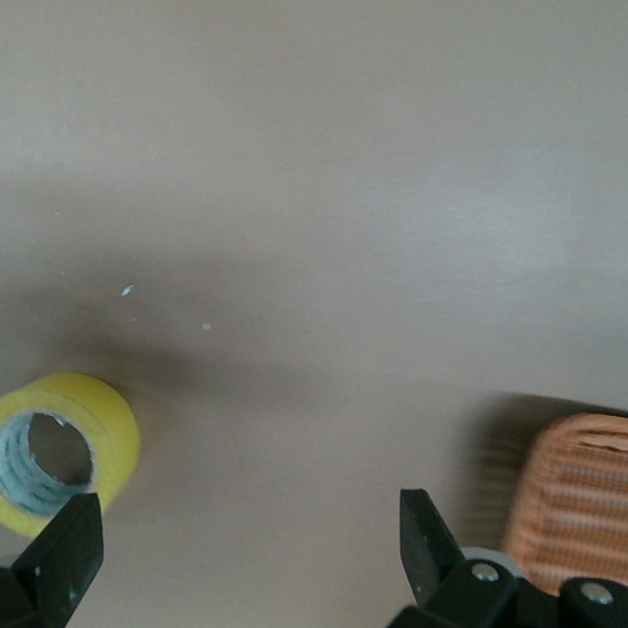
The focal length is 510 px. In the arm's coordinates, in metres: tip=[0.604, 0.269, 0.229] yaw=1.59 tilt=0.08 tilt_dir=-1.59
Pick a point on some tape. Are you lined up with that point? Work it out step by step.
Tape: pixel (12, 487)
Where the gripper would land: (289, 364)
Error right in the image ~ -0.198 m
Error up in the image ~ -0.082 m
Image right, in the arm's axes = (cos(yaw), sin(yaw)) = (cos(1.59), sin(1.59)) = (-0.019, 1.000)
Image up, in the arm's axes = (-sin(yaw), cos(yaw)) = (-1.000, -0.019)
Move = error right * image right + error up * image up = -0.198 * (-0.019, 1.000) + (-0.082) * (-1.000, -0.019) = (0.086, -0.196) m
New position = tip + move = (0.604, 0.269) + (0.086, -0.196) = (0.690, 0.073) m
Distance to move = sqrt(0.086**2 + (-0.196)**2) = 0.214 m
Lined up (within 0.02 m)? 0.214 >= 0.02, so no
